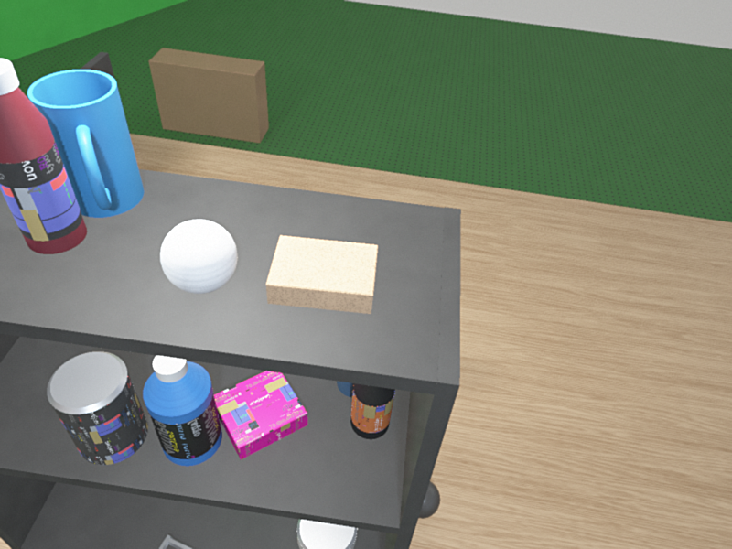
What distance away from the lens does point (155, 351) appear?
1.370ft

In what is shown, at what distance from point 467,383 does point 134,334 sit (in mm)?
747

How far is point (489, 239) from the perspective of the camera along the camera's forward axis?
1352mm

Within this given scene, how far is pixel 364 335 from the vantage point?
427mm

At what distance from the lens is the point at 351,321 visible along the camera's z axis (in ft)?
1.430

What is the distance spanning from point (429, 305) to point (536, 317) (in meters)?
0.792

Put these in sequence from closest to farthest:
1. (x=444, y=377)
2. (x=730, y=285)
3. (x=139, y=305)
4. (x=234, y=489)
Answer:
(x=444, y=377) → (x=139, y=305) → (x=234, y=489) → (x=730, y=285)

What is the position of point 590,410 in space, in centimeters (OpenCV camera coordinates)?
(40.7, 24.6, 102.6)

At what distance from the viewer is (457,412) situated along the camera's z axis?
1006 mm

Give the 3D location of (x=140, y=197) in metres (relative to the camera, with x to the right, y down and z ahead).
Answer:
(-0.208, -0.071, 0.522)

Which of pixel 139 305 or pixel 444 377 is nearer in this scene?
pixel 444 377

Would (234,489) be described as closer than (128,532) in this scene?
Yes

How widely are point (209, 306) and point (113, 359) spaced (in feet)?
0.672

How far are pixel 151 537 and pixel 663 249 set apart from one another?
124.5 cm

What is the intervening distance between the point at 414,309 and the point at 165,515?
60.3cm

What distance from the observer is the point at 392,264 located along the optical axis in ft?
1.588

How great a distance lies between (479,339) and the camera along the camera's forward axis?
3.700ft

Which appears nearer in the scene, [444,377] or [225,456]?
[444,377]

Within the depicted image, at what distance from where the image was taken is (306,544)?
78.1 centimetres

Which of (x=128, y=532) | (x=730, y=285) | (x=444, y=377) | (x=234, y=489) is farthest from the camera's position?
(x=730, y=285)

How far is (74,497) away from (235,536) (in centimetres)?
25.1

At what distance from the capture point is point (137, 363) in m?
0.707

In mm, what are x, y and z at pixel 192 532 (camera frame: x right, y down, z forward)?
(-250, 373, 816)
